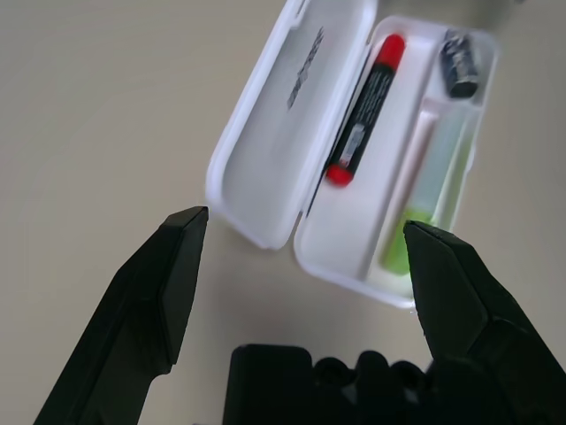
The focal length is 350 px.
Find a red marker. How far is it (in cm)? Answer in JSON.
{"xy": [350, 146], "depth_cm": 22.2}
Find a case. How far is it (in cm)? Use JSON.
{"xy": [266, 168], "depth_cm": 17.8}
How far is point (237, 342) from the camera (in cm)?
20.6
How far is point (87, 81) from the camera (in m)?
0.295
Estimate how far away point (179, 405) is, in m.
0.199
